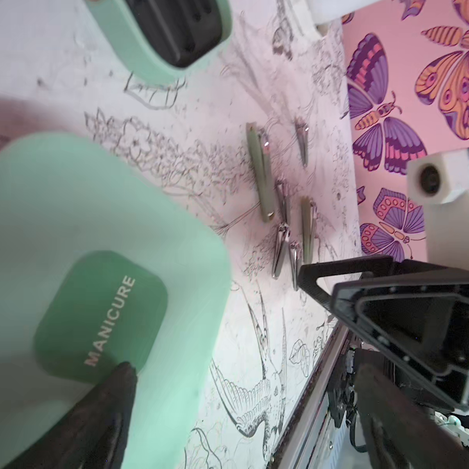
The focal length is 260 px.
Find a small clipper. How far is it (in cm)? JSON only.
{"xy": [257, 137], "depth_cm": 23.8}
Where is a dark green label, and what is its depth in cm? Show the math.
Location: (98, 328)
Endpoints: (54, 297), (149, 350)
Span in the image = √((149 - 54)² + (350 - 297)²) = 109 px
True span ≈ 4.1 cm
Depth = focal length · true span / span in the image = 260 · 4.1 / 109 = 9.8 cm
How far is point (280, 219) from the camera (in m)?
0.29
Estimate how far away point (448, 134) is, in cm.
55.4
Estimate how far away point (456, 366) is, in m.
0.14
